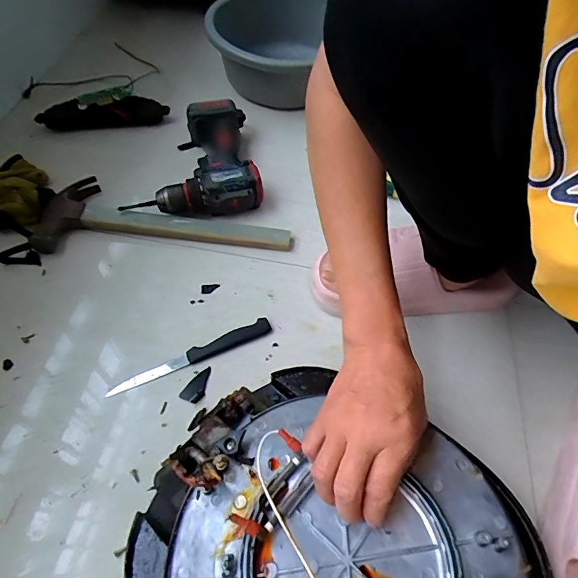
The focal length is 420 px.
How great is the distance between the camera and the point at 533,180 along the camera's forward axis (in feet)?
0.661

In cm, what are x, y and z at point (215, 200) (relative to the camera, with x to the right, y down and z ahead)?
(-9.9, -11.9, 56.7)

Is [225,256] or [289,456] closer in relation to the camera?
[289,456]

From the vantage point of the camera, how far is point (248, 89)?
834 mm

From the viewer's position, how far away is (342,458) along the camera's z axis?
0.298m

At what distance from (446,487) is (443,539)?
0.041 m

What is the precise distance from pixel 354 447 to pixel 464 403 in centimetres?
24.4

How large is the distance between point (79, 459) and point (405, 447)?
31.6cm

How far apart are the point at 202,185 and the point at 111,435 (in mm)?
326

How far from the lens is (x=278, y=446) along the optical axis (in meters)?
0.363

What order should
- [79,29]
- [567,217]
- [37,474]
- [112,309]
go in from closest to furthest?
[567,217], [37,474], [112,309], [79,29]

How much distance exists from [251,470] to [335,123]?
0.976 ft

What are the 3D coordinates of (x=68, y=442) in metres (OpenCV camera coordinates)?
(-0.221, 0.154, 0.421)

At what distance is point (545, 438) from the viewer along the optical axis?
0.457 m

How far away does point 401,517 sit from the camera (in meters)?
0.329

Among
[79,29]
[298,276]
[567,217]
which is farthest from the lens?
[79,29]

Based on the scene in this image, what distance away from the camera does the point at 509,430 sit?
0.465 metres

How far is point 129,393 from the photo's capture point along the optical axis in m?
0.455

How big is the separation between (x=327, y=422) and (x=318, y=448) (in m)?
0.020

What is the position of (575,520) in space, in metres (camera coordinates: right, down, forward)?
(0.258, 0.208, 0.377)

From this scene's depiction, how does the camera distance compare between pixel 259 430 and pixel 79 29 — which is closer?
pixel 259 430

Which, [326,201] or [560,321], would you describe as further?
[560,321]

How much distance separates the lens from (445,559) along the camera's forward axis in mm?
307
